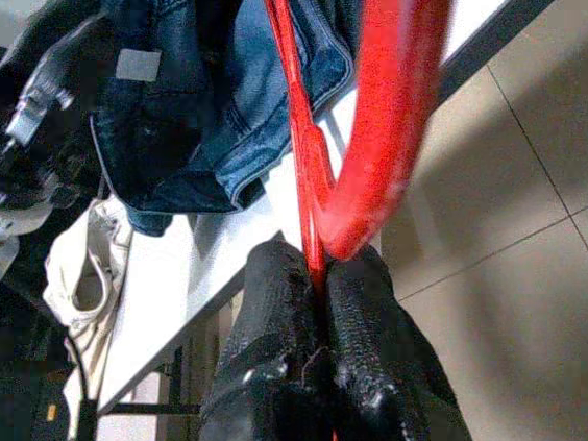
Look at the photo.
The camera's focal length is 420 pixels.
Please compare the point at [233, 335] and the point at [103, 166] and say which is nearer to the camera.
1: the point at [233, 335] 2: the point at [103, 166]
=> 1
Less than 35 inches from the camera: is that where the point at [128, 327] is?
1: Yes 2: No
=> 1
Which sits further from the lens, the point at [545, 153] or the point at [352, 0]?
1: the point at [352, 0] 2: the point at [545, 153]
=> 2
